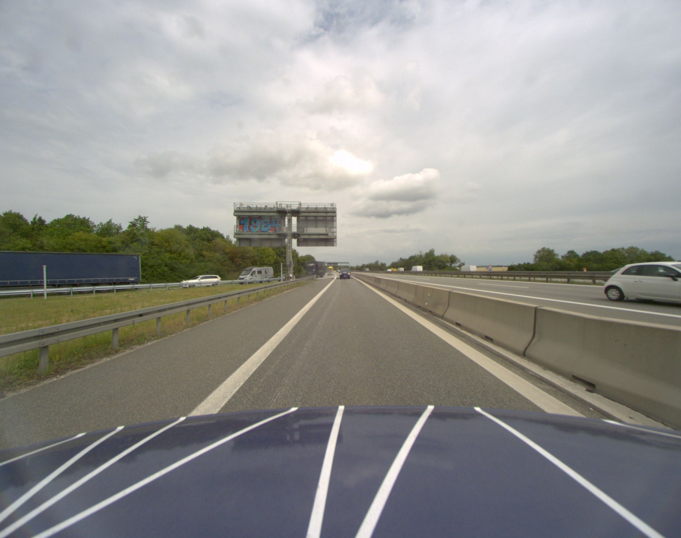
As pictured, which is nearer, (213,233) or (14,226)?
(14,226)

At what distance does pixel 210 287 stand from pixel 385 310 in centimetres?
2563

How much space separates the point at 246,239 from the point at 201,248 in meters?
12.6

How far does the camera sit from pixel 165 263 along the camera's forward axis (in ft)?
121

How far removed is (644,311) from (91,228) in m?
64.9

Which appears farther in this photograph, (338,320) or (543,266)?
(543,266)

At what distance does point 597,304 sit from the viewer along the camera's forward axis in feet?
34.3

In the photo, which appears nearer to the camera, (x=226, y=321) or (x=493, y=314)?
(x=493, y=314)

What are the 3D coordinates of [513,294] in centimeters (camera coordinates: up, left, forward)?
(-145, -955, 1463)

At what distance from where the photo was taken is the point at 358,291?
19.5 metres

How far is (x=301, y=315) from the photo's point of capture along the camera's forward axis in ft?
32.4

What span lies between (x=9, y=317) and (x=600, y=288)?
1025 inches

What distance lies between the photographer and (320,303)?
42.3 ft

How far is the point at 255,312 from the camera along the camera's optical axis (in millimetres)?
10936

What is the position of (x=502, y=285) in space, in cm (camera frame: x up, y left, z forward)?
(-134, -1353, 2202)

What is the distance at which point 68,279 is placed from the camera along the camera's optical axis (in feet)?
81.0

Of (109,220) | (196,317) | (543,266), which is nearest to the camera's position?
(196,317)

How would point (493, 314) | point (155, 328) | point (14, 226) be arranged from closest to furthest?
1. point (493, 314)
2. point (155, 328)
3. point (14, 226)

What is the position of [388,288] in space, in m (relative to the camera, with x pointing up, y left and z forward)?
(-1.29, -3.18, 17.67)

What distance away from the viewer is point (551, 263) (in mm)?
76617

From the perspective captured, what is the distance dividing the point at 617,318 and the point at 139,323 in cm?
1309

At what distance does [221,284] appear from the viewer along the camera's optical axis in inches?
1362

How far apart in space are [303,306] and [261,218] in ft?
94.5
